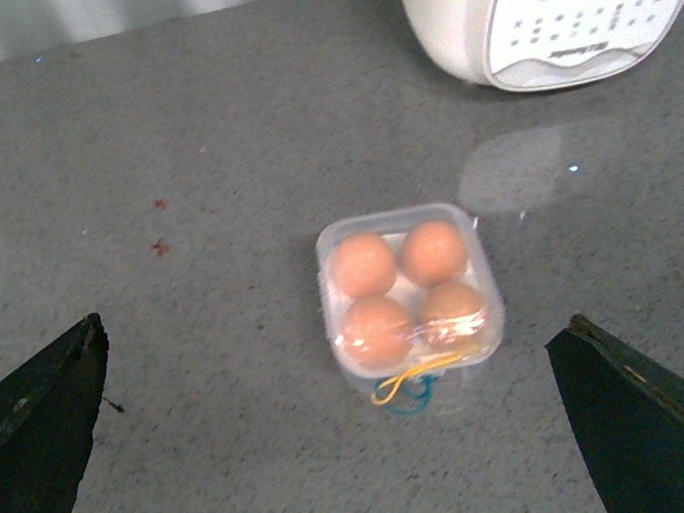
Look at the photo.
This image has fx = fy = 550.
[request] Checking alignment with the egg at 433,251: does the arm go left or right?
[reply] right
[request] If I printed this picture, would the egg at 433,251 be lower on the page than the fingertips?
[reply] No
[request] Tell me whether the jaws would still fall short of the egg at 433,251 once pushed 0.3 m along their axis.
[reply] No
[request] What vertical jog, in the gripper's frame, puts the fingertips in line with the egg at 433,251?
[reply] 0.117 m down
